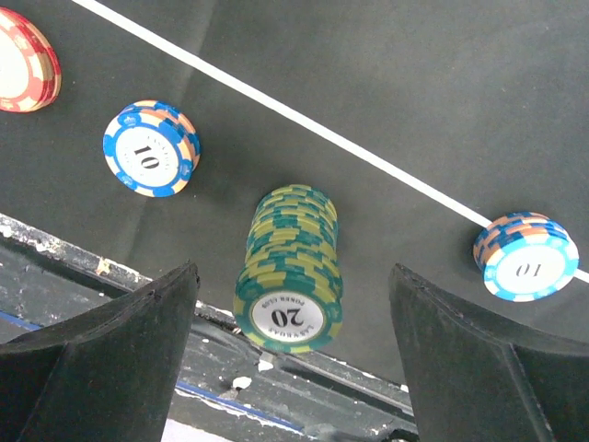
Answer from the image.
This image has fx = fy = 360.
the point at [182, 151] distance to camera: 6.1 in
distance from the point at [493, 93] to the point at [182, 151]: 5.1 in
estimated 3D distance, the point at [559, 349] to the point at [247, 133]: 5.4 in
